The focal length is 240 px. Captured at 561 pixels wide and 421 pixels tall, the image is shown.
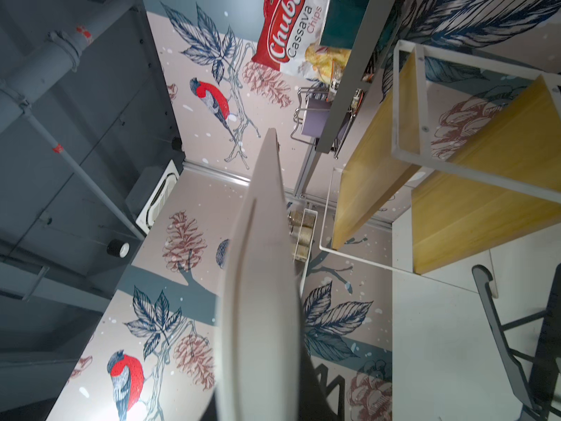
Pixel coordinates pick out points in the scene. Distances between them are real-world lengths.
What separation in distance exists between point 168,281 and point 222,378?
2.687 ft

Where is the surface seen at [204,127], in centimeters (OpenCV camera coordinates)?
(-28.5, -28.9, 86.3)

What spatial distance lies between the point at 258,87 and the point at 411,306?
75.4cm

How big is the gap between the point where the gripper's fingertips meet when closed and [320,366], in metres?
0.823

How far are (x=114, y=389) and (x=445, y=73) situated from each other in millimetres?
1145

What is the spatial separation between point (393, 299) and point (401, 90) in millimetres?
680

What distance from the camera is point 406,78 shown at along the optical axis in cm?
34.1

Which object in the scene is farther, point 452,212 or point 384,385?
point 384,385

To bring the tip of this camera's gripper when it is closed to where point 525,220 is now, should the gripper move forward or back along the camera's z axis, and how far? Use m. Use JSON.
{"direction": "forward", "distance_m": 0.221}

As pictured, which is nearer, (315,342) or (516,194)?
(516,194)

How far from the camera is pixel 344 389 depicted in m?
0.769

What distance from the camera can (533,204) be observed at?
313 millimetres

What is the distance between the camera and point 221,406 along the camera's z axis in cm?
6.0

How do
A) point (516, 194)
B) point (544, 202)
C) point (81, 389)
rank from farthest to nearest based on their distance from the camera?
point (81, 389) → point (516, 194) → point (544, 202)

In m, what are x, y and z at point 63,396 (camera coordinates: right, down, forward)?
(-0.583, 0.465, 0.600)

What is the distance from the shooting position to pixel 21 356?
59.24 inches

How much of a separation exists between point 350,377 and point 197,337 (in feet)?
1.661

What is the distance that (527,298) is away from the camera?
0.441 meters

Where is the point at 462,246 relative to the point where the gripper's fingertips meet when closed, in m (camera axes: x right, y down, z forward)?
(0.297, 0.003, 0.304)

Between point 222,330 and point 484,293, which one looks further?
point 484,293

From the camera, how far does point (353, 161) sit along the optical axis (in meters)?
0.516

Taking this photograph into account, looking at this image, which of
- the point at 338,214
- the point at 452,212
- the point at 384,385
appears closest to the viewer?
the point at 452,212

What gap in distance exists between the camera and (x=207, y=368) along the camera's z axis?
0.686m

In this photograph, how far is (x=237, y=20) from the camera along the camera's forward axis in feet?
1.885

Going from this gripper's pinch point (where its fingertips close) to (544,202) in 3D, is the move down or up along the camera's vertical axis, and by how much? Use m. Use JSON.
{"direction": "up", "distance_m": 0.058}

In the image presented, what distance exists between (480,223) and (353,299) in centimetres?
59.1

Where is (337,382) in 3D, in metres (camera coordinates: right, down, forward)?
(0.180, 0.513, 0.773)
